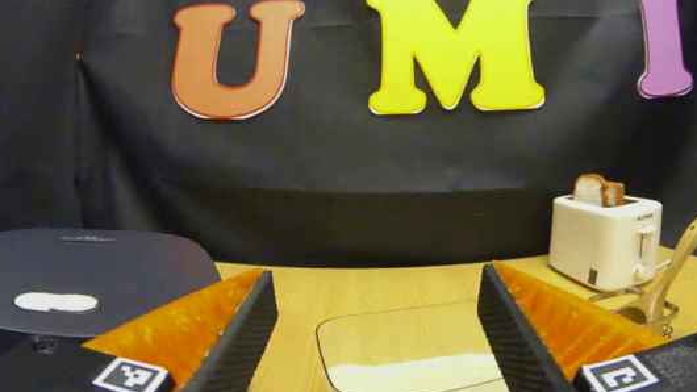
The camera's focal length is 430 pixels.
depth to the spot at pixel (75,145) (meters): 0.86
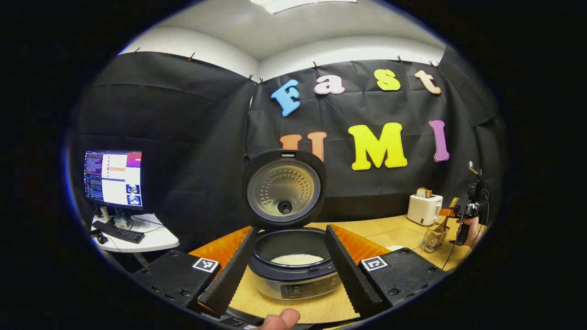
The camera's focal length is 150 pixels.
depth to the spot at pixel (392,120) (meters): 0.65
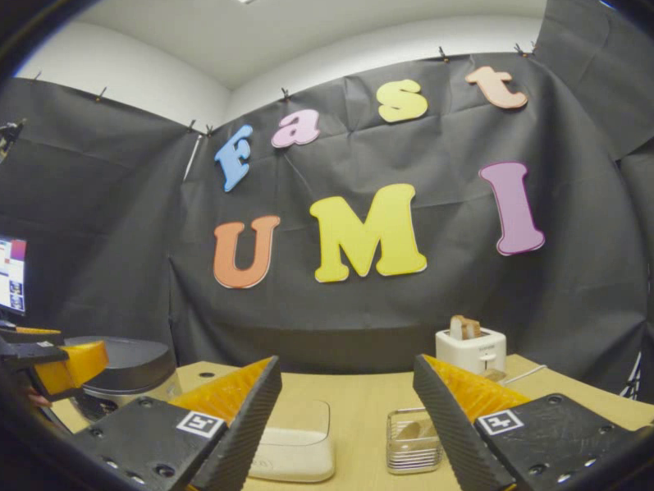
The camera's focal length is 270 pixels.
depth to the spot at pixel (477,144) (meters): 0.73
